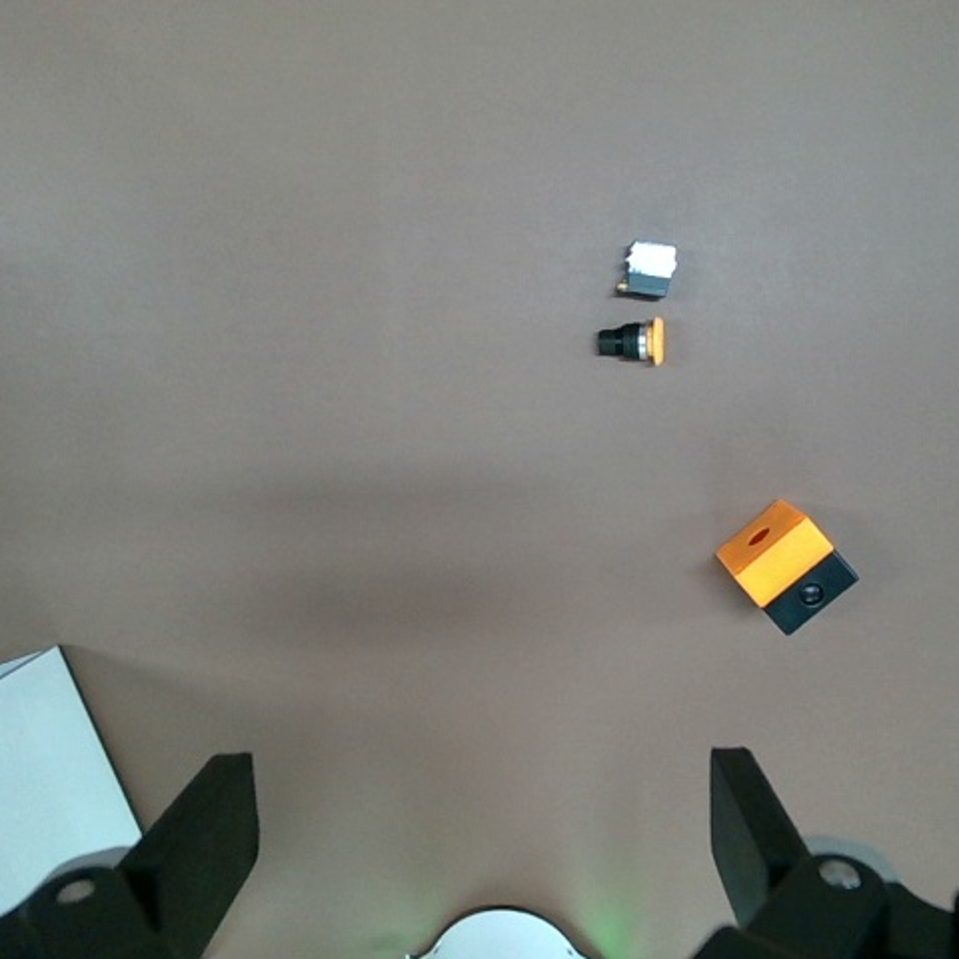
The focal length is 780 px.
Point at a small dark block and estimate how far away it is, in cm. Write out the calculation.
Location: (834, 574)
Endpoints: (775, 623), (846, 565)
Apparent span = sqrt((846 - 775)^2 + (623 - 565)^2) = 92 px
Real span ≈ 6.9 cm
Depth = focal length * real span / apparent span = 780 * 6.9 / 92 = 58.5 cm
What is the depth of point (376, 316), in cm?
63.3
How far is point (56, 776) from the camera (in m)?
0.629
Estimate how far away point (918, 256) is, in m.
0.614
